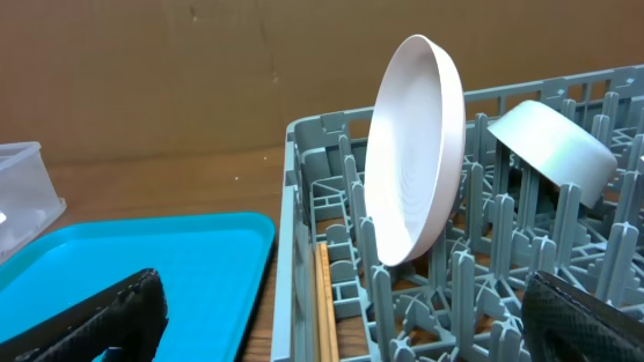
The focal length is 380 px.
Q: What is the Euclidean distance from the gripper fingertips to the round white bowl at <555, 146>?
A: About 280 mm
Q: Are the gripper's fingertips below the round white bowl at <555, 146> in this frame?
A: Yes
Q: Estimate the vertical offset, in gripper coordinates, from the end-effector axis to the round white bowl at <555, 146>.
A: Down by 53 mm
